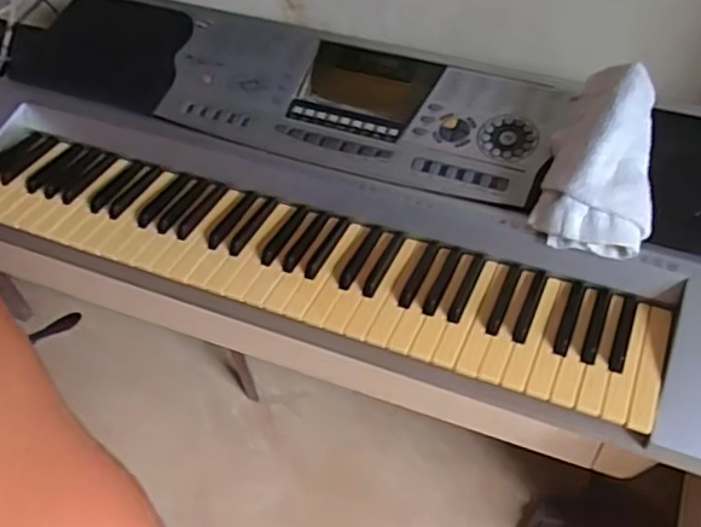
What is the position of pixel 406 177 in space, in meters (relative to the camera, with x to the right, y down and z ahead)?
(0.064, -0.097, 0.749)

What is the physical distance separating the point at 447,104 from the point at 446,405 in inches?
16.69

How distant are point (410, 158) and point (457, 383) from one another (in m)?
0.263

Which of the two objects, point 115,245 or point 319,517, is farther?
point 319,517

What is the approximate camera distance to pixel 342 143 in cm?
78.4

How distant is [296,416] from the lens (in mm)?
1305

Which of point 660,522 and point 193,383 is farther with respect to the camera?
point 193,383

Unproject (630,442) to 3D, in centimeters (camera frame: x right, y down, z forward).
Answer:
(25.2, 16.2, 58.6)

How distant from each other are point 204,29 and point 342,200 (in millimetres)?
337

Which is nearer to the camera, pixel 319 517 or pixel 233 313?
pixel 233 313

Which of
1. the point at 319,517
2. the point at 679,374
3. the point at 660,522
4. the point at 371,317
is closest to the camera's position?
the point at 679,374

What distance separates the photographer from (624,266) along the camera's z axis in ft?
2.130

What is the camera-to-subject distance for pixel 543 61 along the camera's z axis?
0.963 meters

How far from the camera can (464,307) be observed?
667 mm

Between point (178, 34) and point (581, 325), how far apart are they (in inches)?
25.95

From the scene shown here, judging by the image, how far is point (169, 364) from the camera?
1.373 metres

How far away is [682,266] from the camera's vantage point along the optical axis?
63.0cm

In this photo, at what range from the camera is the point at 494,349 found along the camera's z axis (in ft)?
2.078

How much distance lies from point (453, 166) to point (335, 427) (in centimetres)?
69.3

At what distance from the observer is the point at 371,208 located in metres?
0.752

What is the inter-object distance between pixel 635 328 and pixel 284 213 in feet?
1.326

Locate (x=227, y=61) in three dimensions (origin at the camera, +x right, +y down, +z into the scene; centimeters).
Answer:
(-15.5, -26.0, 88.3)

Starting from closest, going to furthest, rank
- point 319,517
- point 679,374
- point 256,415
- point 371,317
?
1. point 679,374
2. point 371,317
3. point 319,517
4. point 256,415
